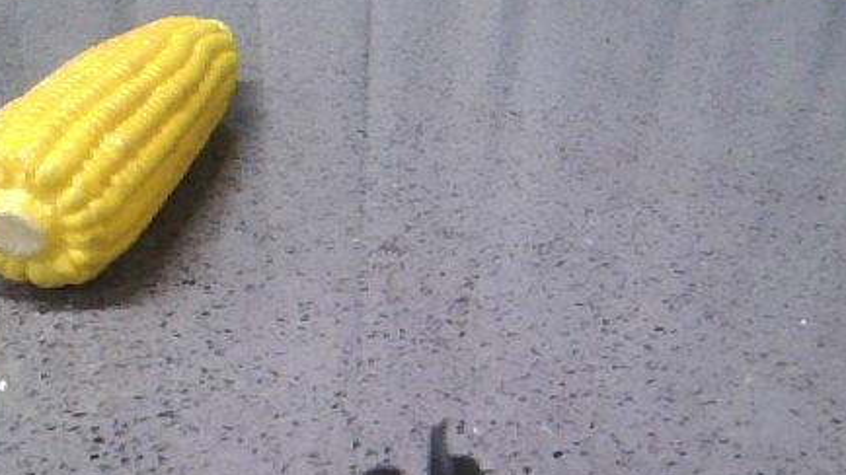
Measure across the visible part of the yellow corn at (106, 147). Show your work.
True size ≈ 5.3 cm
Edges: (41, 82), (162, 203)
Apparent size = sqrt((162 - 41)^2 + (203 - 82)^2) = 171 px
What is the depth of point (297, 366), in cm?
25.0
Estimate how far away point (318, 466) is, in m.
0.219
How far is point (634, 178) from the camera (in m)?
0.366
